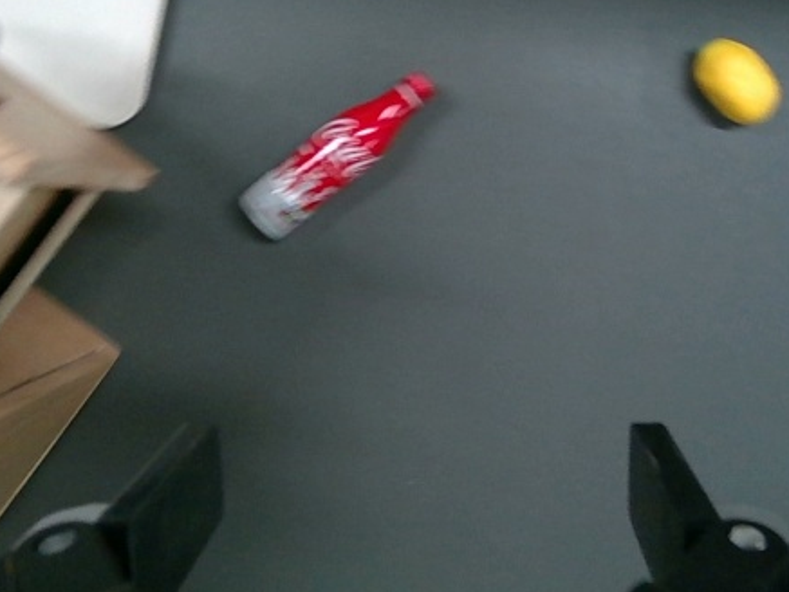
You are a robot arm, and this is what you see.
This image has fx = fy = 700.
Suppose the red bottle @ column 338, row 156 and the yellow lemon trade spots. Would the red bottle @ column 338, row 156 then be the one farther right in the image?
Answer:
yes
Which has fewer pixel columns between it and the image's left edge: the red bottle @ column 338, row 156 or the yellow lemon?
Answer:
the red bottle
